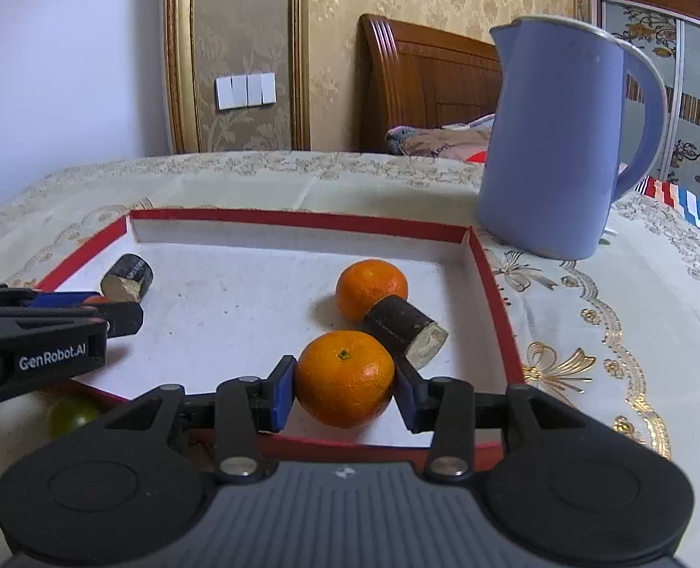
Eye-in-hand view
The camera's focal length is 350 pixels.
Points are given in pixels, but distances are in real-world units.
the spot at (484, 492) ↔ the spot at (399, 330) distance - 5.0 inches
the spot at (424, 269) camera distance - 10.8 inches
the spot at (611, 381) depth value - 7.0 inches
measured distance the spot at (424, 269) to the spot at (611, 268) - 8.1 inches
